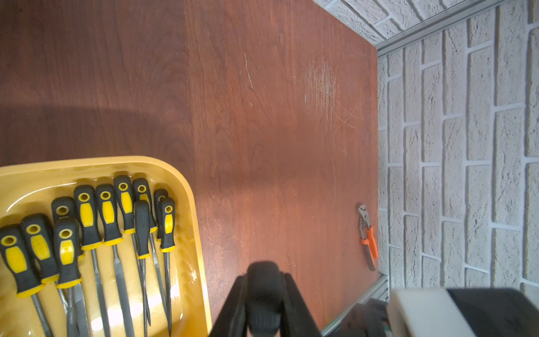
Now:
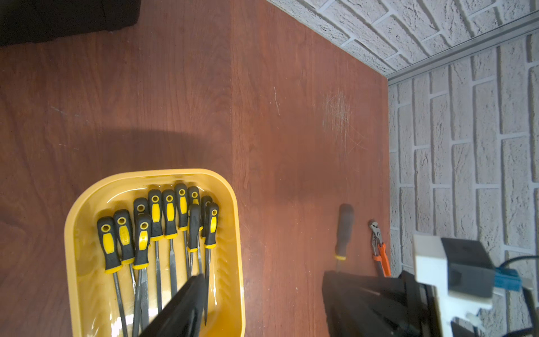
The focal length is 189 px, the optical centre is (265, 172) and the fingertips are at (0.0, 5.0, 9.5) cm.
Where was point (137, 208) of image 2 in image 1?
[57, 210]
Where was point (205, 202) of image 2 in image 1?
[158, 196]
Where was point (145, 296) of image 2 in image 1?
[82, 317]
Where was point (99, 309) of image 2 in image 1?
out of view
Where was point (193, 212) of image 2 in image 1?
[138, 211]
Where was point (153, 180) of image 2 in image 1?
[83, 173]
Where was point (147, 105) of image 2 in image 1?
[63, 73]
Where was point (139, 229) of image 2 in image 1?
[58, 239]
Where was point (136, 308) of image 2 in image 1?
[70, 333]
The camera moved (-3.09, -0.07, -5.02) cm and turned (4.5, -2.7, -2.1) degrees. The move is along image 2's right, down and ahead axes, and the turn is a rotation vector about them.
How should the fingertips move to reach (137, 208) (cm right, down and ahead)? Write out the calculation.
Match in image 1: (57, 210)
Lens distortion: small
With the camera's turn undone = (57, 210) rotated by (-4.5, 2.7, 2.1) degrees = (71, 216)
Parallax in x = 71 - 137 = -66 px
Pixels from centre = 71 - 265 = -194 px
Depth = (focal length × move right - pixels from centre × move ahead) / parallax = (189 × (-3.09) - (-194) × (-5.02)) / (-66) = (-584.01 - 973.88) / (-66) = -1557.89 / (-66) = 23.6 cm
Right of the camera ≈ -16.0 cm
Down from the camera ≈ 4.2 cm
Offset = (right, down, depth) - fingertips = (-16.0, 4.2, 23.6) - (0.0, 5.0, 9.5) = (-16.0, -0.8, 14.1) cm
Would the fingertips close on that exact spot? no
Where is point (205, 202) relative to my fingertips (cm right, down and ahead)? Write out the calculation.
Match in image 1: (158, 196)
Lens distortion: small
With the camera's turn undone = (158, 196) rotated by (-4.5, 2.7, 2.1) degrees = (167, 207)
Parallax in x = 167 - 205 = -38 px
Pixels from centre = 167 - 265 = -98 px
Depth = (focal length × move right - pixels from centre × move ahead) / parallax = (189 × (-3.09) - (-98) × (-5.02)) / (-38) = (-584.01 - 491.96) / (-38) = -1075.97 / (-38) = 28.3 cm
Right of the camera ≈ -9.1 cm
Down from the camera ≈ 4.1 cm
Offset = (right, down, depth) - fingertips = (-9.1, 4.1, 28.3) - (0.0, 5.0, 9.5) = (-9.1, -0.9, 18.8) cm
Would the fingertips close on that exact spot? no
